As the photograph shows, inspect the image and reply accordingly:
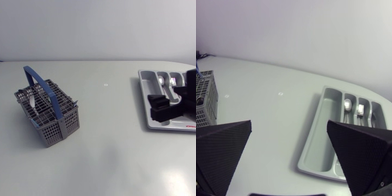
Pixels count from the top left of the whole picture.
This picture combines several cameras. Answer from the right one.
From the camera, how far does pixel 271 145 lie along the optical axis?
1.083 ft

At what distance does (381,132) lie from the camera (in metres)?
0.053

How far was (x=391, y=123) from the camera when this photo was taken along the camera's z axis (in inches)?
17.28

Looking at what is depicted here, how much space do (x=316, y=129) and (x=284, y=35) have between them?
1.754 ft

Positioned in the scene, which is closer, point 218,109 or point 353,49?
point 218,109

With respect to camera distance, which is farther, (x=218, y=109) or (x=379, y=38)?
(x=379, y=38)

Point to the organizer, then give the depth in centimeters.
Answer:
(321,135), 37.6 centimeters

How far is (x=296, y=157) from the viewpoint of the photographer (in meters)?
0.310

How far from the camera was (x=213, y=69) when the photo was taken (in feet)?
2.137

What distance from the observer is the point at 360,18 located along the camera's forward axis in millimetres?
478

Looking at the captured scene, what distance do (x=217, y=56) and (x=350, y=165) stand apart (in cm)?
107.7

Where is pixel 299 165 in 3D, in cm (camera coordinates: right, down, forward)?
(1.3, 15.9, 26.0)

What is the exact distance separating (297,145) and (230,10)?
0.875 m

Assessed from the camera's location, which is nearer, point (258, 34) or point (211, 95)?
point (211, 95)

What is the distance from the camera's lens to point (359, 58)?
1.986 ft

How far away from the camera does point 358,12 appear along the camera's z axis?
1.515 feet

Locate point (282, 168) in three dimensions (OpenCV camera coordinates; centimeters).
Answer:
(-2.9, 17.9, 28.0)

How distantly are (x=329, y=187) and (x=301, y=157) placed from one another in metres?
0.113
